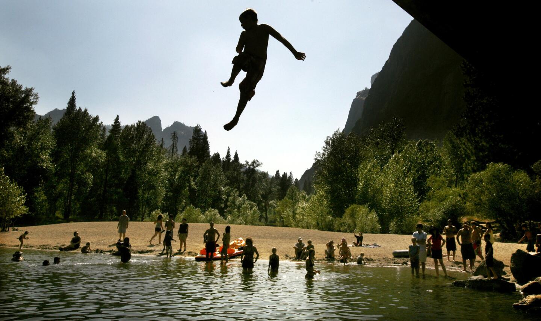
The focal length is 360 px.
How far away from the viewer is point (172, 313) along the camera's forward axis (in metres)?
9.23

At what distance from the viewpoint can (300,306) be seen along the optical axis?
10570 millimetres

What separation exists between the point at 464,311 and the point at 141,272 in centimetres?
1317

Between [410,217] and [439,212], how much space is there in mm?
4989

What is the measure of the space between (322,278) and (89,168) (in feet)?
190

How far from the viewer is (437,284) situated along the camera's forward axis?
15.3 meters

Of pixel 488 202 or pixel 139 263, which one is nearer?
pixel 139 263

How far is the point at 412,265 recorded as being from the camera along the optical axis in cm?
1755

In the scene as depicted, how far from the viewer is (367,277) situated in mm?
17156

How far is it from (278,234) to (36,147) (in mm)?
37991

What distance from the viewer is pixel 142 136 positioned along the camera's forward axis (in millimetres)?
64000

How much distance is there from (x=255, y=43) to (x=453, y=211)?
42.9m

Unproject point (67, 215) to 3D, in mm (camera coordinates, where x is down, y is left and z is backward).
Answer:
(8721, 32116, -56781)

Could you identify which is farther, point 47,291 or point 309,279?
point 309,279

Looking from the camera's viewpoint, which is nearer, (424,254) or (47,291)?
(47,291)

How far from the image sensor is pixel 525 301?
10.9 meters

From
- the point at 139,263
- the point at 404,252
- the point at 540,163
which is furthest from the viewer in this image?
the point at 540,163

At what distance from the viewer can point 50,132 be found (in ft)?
190

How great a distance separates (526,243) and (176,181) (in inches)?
2413

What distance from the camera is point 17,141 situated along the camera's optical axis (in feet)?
156

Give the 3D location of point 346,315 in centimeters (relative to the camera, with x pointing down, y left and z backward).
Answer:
(411, -203, -952)

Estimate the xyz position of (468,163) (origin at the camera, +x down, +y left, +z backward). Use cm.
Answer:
(43, -2993, -5412)

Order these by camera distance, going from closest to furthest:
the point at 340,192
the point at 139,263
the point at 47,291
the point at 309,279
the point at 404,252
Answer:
the point at 47,291 < the point at 309,279 < the point at 139,263 < the point at 404,252 < the point at 340,192
